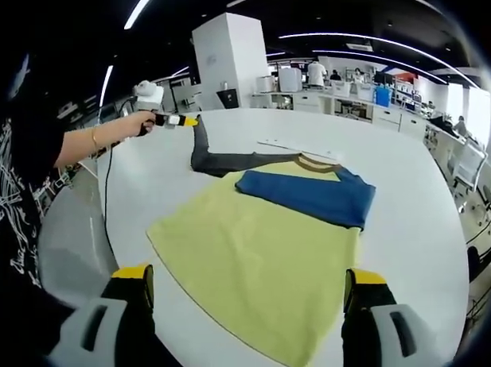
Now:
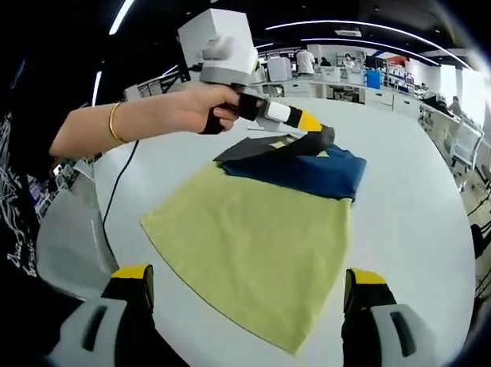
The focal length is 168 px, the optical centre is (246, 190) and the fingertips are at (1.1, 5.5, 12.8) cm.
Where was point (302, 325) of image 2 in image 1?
[308, 346]
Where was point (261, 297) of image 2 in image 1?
[269, 319]
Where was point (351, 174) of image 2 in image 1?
[361, 202]
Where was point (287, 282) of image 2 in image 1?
[296, 307]
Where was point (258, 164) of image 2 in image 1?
[270, 184]
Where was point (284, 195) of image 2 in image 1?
[295, 219]
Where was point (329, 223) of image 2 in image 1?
[338, 252]
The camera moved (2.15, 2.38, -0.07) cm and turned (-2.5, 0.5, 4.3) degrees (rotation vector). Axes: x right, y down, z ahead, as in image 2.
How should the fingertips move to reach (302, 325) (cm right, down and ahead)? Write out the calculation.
Match in image 1: (308, 346)
Lens distortion: too large to triangulate
Estimated depth ≈ 12.7 cm
Right of the camera ≈ 5.9 cm
Down from the camera ≈ 14.3 cm
Offset = (right, down, depth) − fingertips = (5.9, 14.3, 12.7) − (1.1, 5.5, 12.8) = (4.8, 8.8, -0.1) cm
Is that point where the fingertips would close? no
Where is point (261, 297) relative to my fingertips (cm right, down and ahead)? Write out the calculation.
Match in image 1: (269, 319)
Lens distortion: too large to triangulate
Estimated depth ≈ 16.4 cm
Right of the camera ≈ 1.7 cm
Down from the camera ≈ 12.3 cm
Offset = (right, down, depth) − fingertips = (1.7, 12.3, 16.4) − (1.1, 5.5, 12.8) = (0.6, 6.8, 3.6) cm
Is that point where the fingertips would close? no
